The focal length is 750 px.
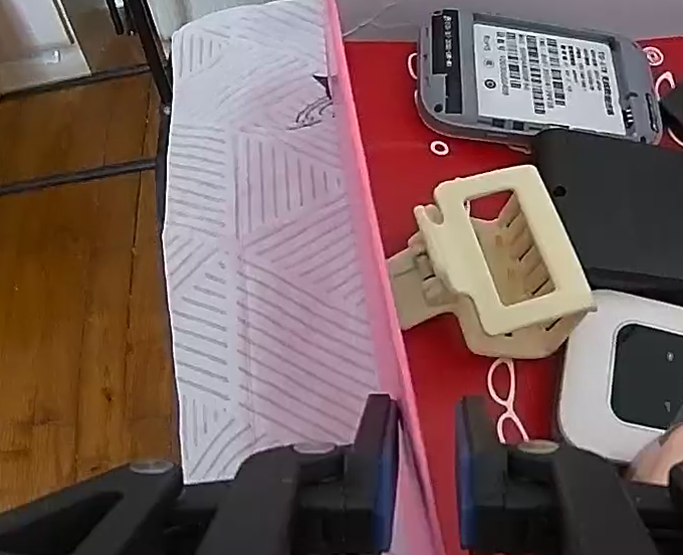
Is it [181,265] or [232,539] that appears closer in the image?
[232,539]

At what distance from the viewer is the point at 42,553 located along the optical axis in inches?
2.94

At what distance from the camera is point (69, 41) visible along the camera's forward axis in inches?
48.01

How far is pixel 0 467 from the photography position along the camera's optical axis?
37.24 inches

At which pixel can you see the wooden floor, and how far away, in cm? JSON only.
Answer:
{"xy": [52, 272], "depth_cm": 109.8}

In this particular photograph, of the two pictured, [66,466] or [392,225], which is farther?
[66,466]

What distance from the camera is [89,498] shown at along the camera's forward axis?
0.270ft

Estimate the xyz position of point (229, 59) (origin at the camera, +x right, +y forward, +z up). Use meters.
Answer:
(-0.054, 0.344, 0.102)

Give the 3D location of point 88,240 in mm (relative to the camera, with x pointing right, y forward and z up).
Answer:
(-393, 1121, 54)

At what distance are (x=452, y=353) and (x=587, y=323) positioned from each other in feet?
0.144

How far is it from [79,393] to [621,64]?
89.0 cm

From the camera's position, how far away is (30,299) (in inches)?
42.48

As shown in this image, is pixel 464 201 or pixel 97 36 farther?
pixel 97 36

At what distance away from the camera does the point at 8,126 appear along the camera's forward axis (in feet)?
4.138

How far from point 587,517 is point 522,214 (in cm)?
14.9

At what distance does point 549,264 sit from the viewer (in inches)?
8.22

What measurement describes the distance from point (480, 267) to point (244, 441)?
0.097m

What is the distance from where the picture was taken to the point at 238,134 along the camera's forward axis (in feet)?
1.028
